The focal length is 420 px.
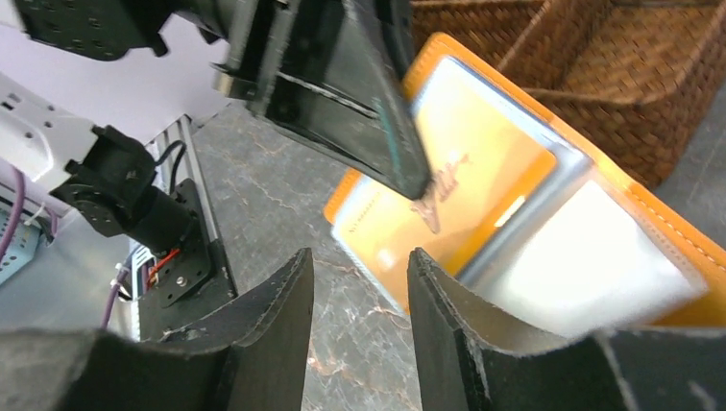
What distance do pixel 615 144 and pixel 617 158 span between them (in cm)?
1.4

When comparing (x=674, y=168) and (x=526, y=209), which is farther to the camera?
(x=674, y=168)

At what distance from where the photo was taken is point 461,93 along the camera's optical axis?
0.156 m

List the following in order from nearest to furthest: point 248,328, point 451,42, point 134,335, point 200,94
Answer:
1. point 248,328
2. point 451,42
3. point 134,335
4. point 200,94

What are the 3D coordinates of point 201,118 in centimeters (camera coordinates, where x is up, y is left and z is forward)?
(15.2, 28.2, 72.4)

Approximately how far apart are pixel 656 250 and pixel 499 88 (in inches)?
2.88

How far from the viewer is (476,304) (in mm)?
92

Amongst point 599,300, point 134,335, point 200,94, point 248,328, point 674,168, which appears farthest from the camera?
point 200,94

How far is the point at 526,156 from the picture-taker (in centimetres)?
14.2

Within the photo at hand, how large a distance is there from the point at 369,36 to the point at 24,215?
76.8cm

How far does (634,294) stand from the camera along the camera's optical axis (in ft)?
0.398

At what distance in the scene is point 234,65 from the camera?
0.180 metres

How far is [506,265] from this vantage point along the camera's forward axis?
0.151m

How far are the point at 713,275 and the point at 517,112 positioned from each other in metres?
0.075

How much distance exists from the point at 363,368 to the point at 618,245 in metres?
0.215

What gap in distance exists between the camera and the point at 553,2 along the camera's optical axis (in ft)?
1.013

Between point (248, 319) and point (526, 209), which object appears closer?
point (248, 319)

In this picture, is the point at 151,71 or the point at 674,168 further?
the point at 151,71

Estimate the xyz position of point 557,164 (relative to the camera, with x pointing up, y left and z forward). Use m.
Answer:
(0.014, -0.065, 0.138)

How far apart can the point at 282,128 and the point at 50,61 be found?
625mm

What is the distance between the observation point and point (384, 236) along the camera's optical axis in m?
0.177

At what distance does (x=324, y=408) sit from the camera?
294mm

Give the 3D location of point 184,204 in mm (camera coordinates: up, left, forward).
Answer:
(2, 229, 534)
